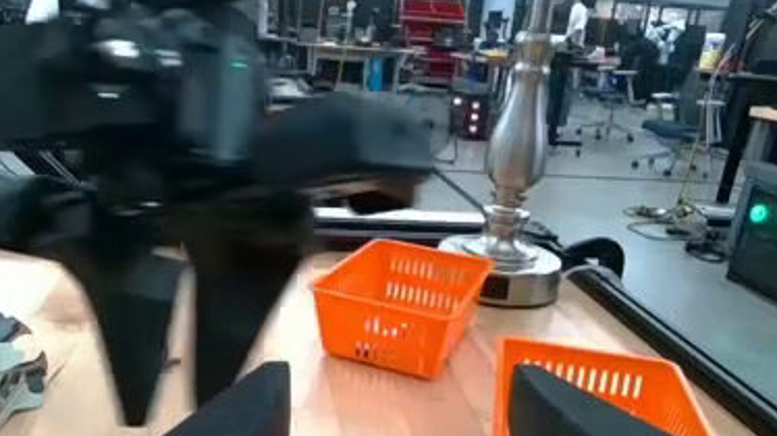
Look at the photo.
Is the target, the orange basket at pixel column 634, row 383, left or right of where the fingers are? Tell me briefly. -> I'd say right.
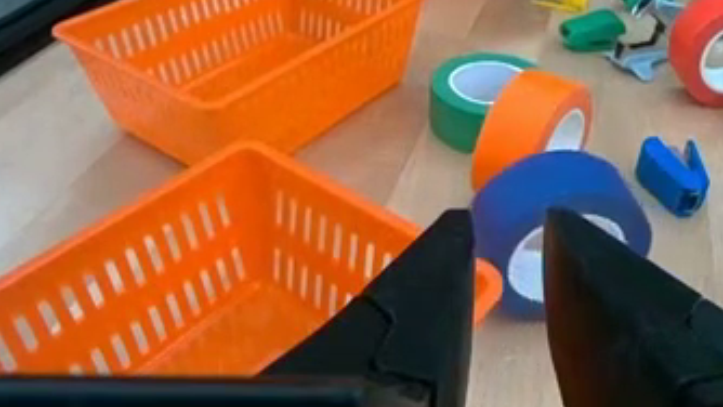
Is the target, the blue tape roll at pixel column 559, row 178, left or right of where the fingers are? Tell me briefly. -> I'd say right.
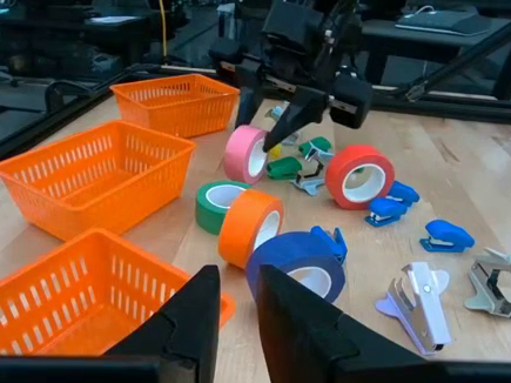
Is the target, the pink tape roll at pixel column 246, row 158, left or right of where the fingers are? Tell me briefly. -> I'd say right.
